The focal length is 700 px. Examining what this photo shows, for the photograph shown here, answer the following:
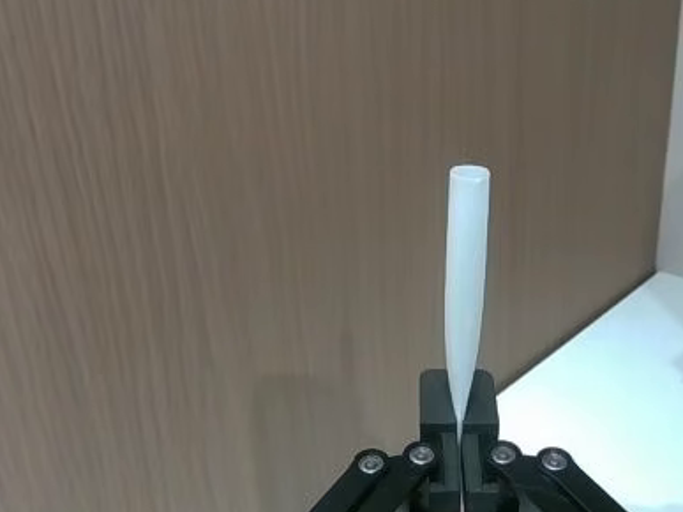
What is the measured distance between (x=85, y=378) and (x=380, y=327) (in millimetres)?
194

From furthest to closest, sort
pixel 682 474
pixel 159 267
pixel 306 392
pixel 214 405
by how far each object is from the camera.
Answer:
pixel 682 474 → pixel 306 392 → pixel 214 405 → pixel 159 267

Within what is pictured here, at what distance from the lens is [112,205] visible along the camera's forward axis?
0.32 metres

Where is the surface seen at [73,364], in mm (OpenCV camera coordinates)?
(-117, 48, 323)

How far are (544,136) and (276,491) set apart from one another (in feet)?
1.08

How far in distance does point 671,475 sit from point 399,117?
1.025 feet

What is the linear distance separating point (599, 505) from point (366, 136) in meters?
0.29

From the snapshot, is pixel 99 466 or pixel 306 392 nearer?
pixel 99 466

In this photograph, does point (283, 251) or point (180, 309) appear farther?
point (283, 251)

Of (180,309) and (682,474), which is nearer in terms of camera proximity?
(180,309)

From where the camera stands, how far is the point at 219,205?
1.157 ft

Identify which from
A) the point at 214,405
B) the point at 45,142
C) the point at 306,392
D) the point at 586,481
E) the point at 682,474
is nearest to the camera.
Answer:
the point at 586,481

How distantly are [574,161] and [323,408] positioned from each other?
308mm

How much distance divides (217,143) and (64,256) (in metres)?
0.09

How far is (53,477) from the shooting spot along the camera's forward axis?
0.33 m

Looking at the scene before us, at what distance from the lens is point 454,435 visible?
0.16m

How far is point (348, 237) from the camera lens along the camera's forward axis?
419mm

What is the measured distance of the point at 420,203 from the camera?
45.8 cm

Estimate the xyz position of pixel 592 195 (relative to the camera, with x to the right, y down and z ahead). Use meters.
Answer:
(0.231, -0.056, 0.616)

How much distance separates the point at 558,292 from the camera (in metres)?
0.62

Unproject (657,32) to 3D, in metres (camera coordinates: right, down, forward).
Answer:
(0.301, -0.214, 0.625)

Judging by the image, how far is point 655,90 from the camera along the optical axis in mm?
653

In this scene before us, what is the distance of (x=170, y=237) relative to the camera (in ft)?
1.11
